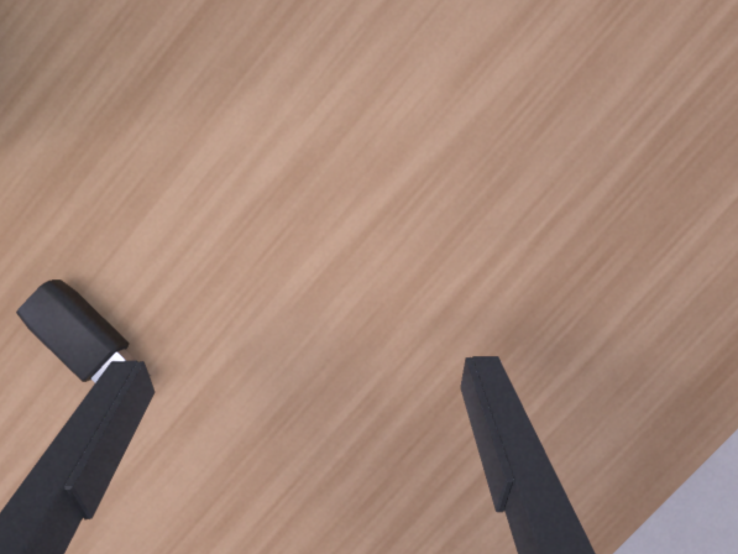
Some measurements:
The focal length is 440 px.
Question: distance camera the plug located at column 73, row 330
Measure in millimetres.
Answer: Somewhere near 128 millimeters.

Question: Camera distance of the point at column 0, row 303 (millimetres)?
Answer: About 138 millimeters.

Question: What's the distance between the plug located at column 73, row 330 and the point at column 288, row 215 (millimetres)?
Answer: 72 millimeters

